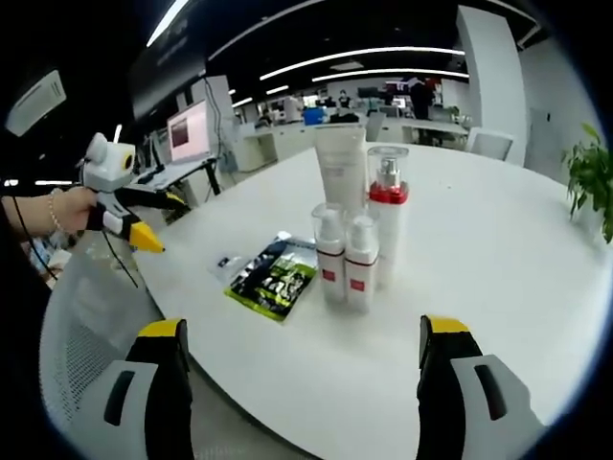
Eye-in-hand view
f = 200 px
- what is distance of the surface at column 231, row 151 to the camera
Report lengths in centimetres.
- 356.5 cm.
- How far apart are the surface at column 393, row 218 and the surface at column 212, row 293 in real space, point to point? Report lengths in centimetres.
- 27.5 cm.
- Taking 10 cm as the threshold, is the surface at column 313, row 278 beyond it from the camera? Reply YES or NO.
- YES.
